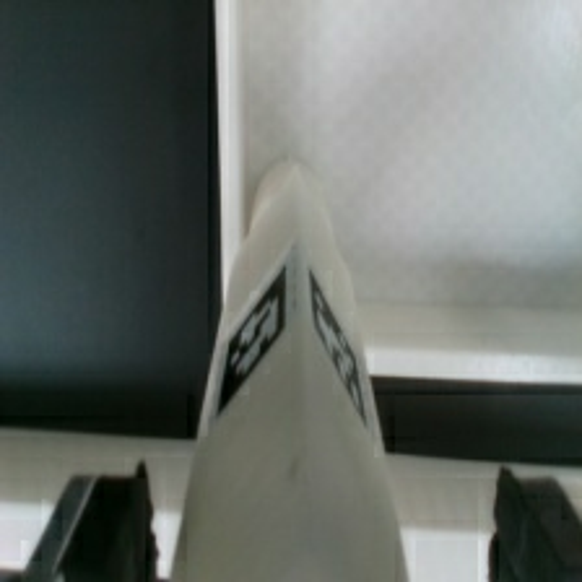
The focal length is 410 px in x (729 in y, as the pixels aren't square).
front-most of point x=489, y=336, point x=266, y=302:
point x=266, y=302
point x=81, y=126 camera distance:
16.6 centimetres
distance camera to point x=507, y=323:
18.8 centimetres
